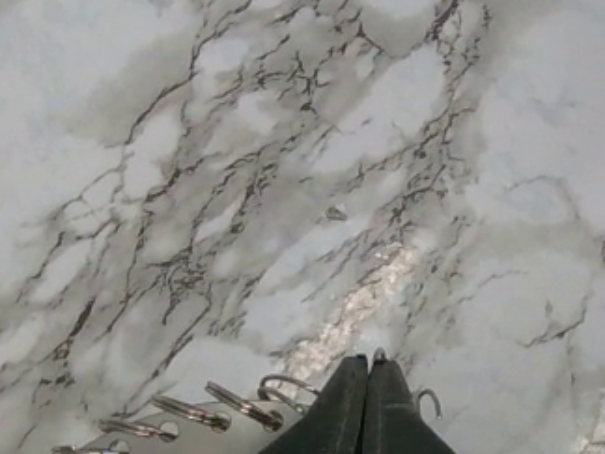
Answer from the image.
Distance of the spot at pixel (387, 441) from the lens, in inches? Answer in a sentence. The camera sees the spot at pixel (387, 441) at a depth of 3.8 inches.
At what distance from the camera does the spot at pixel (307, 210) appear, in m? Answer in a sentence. The camera sees the spot at pixel (307, 210) at a depth of 0.249 metres.
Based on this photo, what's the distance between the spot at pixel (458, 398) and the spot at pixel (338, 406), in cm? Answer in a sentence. The spot at pixel (458, 398) and the spot at pixel (338, 406) are 12.4 centimetres apart.
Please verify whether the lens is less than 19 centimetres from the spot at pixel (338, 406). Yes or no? Yes
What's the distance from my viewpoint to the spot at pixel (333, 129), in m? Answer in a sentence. Seen from the camera, the spot at pixel (333, 129) lies at a depth of 0.265 metres.
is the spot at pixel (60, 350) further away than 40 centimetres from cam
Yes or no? No
